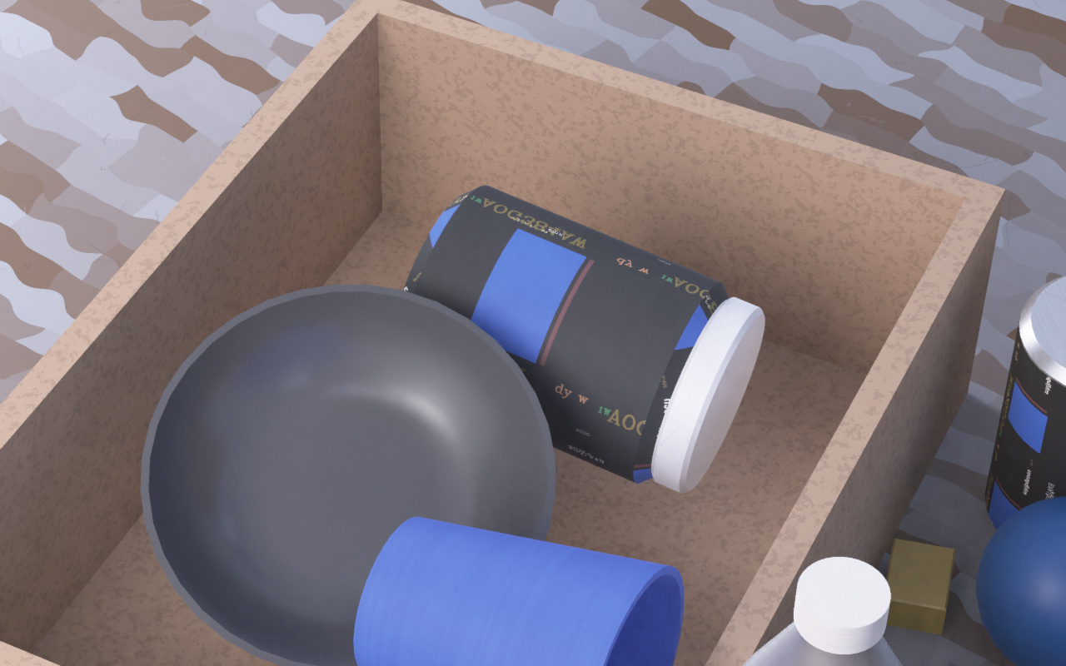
Please compare point (x=412, y=27) and the jar at (x=598, y=333) and say which is nearer to the camera. Format: JSON
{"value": "jar at (x=598, y=333)"}
At what distance from the camera does the block at (x=919, y=585) appear in mm? Format: JSON
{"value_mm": 1106}
please estimate depth for the bowl at (x=332, y=459)
[mm] Format: JSON
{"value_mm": 1043}
the depth at point (x=87, y=651) in mm? Format: JSON
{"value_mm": 1091}
